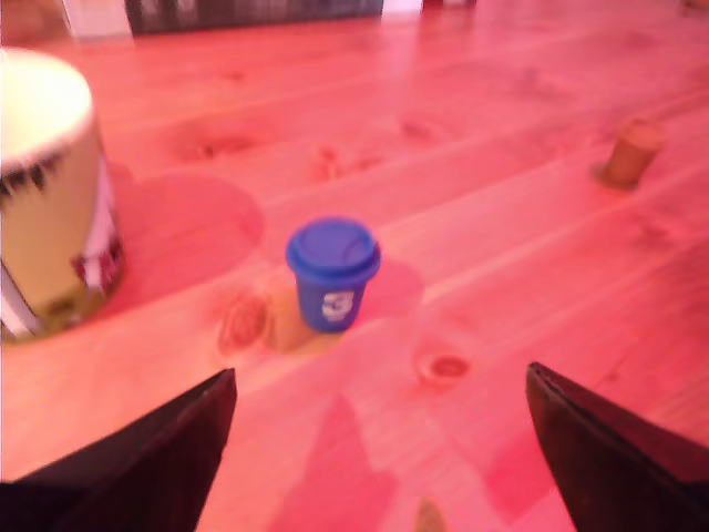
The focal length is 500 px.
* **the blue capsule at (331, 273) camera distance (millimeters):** 178
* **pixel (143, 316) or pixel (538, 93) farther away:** pixel (538, 93)
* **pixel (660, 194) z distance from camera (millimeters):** 306
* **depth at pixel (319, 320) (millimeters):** 201
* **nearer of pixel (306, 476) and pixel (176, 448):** pixel (176, 448)
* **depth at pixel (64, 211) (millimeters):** 165
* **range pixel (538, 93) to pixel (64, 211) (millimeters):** 347
